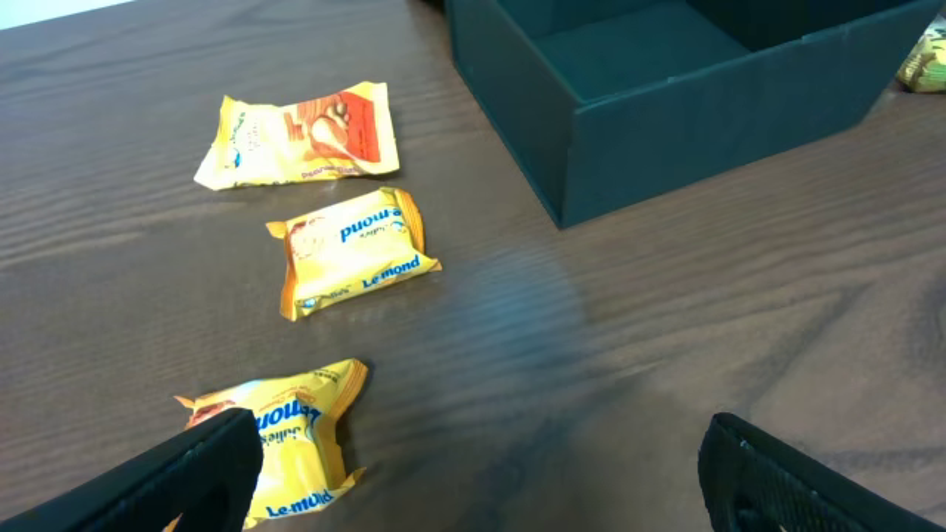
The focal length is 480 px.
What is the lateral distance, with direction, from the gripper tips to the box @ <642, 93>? Right by 7.1 centimeters
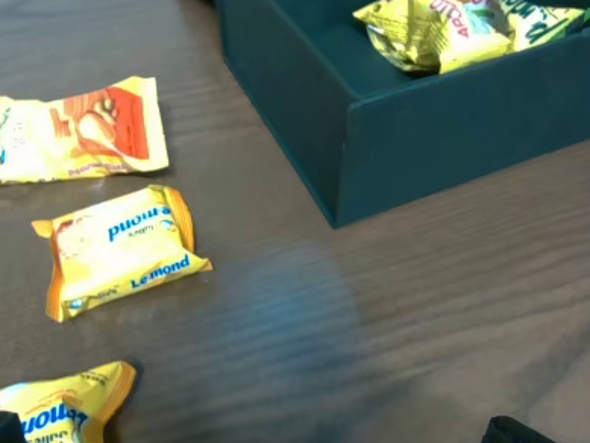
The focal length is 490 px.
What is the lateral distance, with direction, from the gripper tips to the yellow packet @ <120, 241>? Left by 6.1 centimeters
